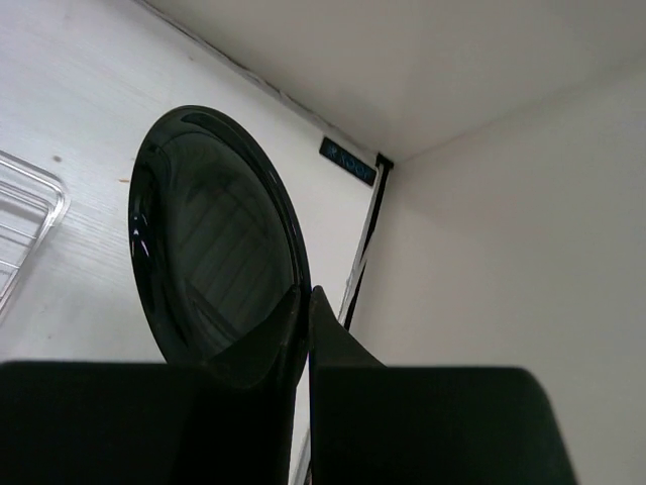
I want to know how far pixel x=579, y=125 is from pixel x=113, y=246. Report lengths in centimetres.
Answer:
They're about 51 cm apart.
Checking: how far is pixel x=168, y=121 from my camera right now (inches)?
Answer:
7 in from the camera.
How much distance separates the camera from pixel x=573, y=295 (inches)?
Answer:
The camera is 14 in from pixel x=573, y=295.
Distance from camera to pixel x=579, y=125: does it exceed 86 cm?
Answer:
No.
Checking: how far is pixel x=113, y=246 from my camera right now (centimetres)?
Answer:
About 43 cm from the camera.
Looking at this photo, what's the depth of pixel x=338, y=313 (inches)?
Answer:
About 23 in from the camera.
